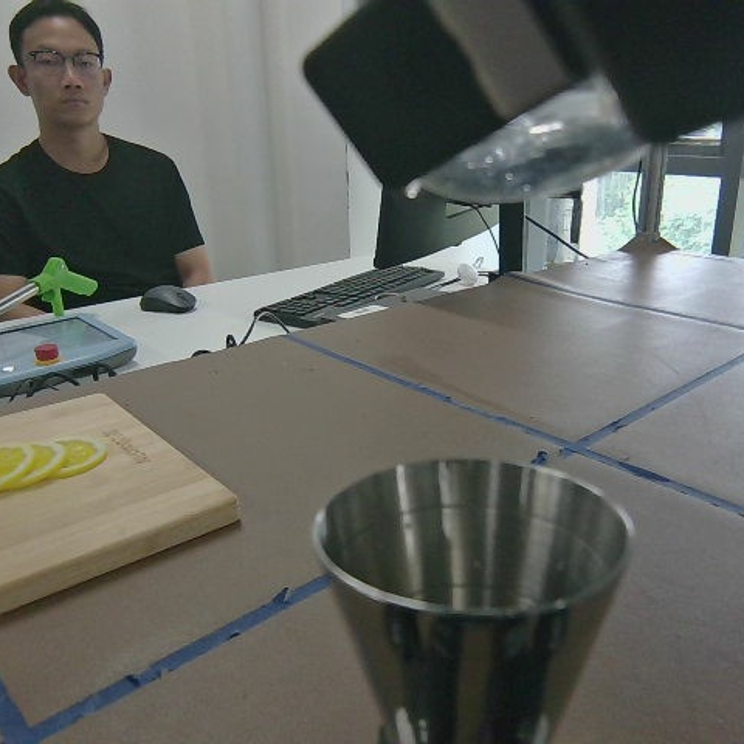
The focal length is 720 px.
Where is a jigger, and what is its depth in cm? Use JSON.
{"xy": [476, 569], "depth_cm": 16.7}
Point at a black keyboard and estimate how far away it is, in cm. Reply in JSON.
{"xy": [321, 306], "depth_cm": 126.4}
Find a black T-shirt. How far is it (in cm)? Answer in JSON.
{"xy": [118, 223], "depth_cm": 162.3}
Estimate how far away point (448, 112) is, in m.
0.088
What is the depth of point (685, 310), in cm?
91.6
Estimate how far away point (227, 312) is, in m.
1.297
